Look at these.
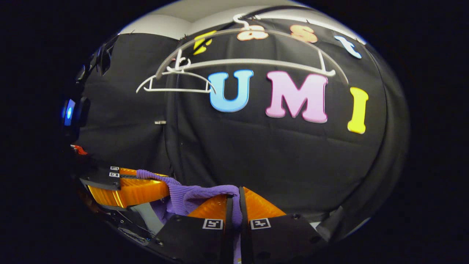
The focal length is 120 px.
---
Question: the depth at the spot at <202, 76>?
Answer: roughly 0.754 metres

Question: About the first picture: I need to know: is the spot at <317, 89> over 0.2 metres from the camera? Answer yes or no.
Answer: yes

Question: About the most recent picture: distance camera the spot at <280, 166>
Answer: roughly 0.654 metres

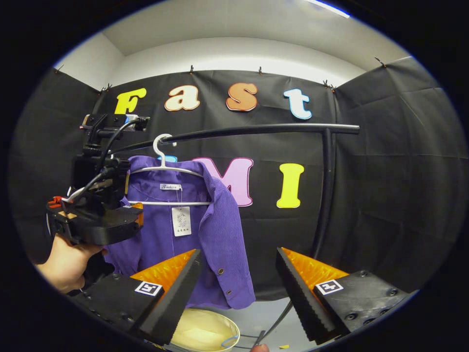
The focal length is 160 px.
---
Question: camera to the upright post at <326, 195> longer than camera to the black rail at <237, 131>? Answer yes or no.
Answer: no

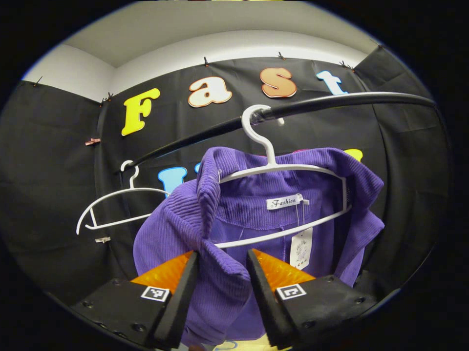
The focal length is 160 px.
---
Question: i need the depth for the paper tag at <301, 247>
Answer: roughly 0.201 metres

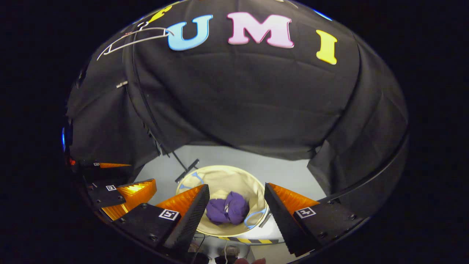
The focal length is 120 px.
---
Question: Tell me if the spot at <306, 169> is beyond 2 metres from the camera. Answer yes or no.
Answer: no

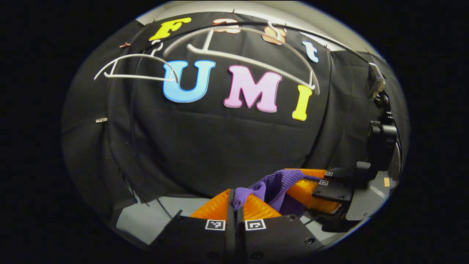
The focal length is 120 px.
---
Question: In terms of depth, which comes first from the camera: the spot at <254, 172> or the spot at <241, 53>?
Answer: the spot at <241, 53>

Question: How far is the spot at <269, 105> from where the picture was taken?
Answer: roughly 0.709 metres

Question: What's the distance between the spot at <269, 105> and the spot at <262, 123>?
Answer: roughly 0.147 metres

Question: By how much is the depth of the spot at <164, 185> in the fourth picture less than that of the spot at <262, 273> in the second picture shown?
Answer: 0.116 metres

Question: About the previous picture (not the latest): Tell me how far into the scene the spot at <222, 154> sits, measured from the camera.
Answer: roughly 0.983 metres

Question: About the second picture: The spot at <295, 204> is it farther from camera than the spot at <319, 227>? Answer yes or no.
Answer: yes

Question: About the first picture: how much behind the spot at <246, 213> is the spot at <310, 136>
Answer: roughly 0.481 metres

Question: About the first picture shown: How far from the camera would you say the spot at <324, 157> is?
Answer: roughly 0.527 metres

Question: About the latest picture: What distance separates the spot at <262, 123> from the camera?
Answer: roughly 0.724 metres

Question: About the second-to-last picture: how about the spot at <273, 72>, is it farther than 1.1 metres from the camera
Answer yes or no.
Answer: no

